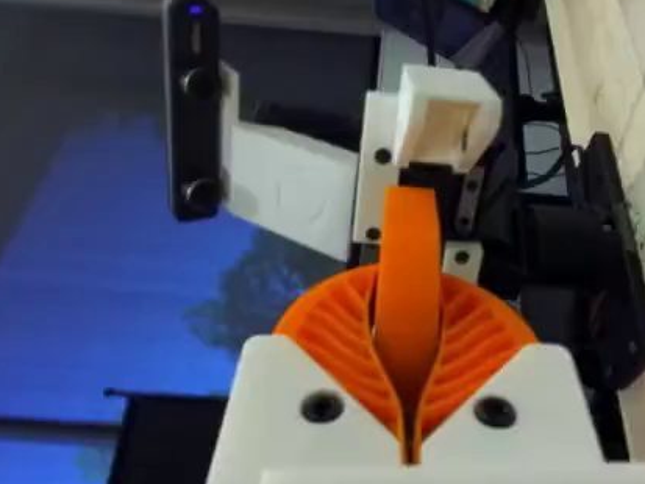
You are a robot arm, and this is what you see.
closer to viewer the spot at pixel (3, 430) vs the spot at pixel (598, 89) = The spot at pixel (598, 89).
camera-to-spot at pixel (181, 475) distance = 177 centimeters.
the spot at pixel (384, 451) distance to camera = 10 centimeters.
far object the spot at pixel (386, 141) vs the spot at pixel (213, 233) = The spot at pixel (213, 233).
